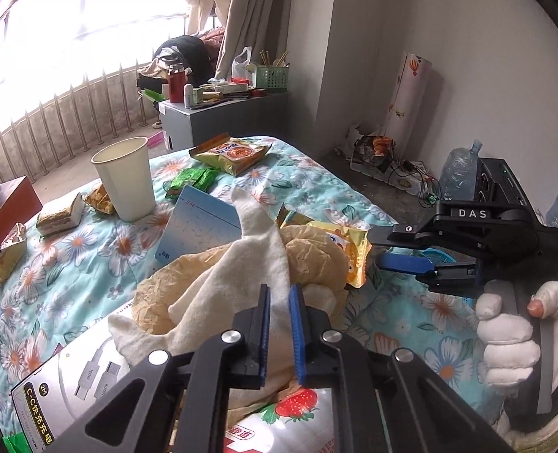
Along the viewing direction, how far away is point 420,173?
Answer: Estimated at 1.223 meters.
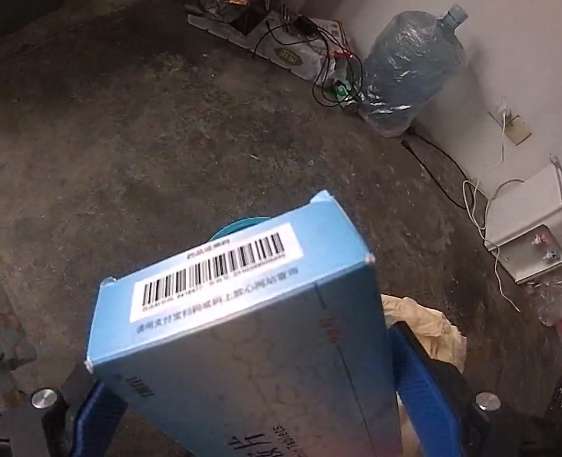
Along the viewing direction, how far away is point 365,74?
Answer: Estimated at 1.061 meters.
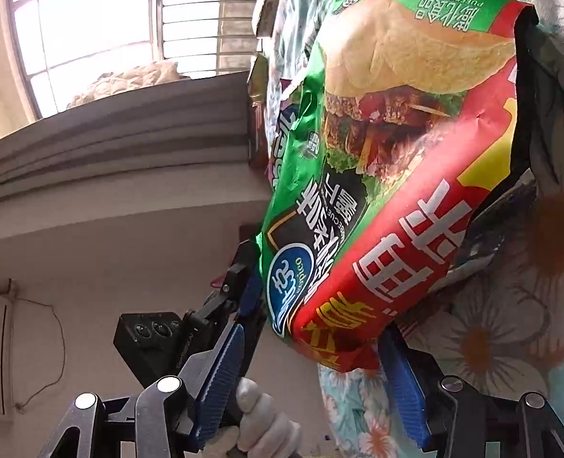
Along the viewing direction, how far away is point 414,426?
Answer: Estimated at 0.064 meters.
